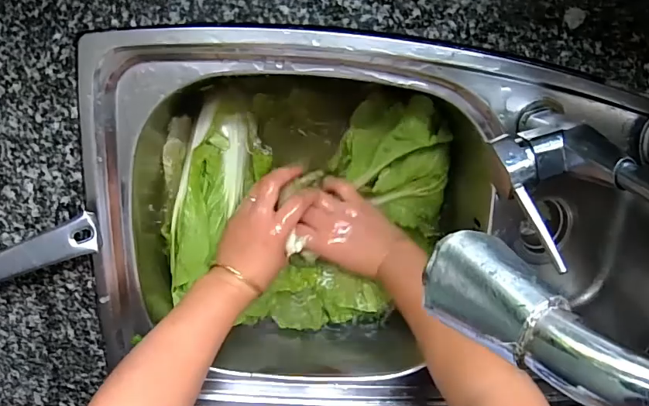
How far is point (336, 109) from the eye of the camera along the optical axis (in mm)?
491

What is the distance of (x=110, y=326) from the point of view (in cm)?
42.2

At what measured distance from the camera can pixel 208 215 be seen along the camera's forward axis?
0.48 m

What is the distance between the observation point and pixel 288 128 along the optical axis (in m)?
0.50

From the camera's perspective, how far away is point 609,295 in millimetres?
608

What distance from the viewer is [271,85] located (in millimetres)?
475

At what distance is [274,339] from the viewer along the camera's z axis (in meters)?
0.54

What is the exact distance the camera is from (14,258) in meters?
0.34

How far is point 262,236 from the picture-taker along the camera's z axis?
0.45 m
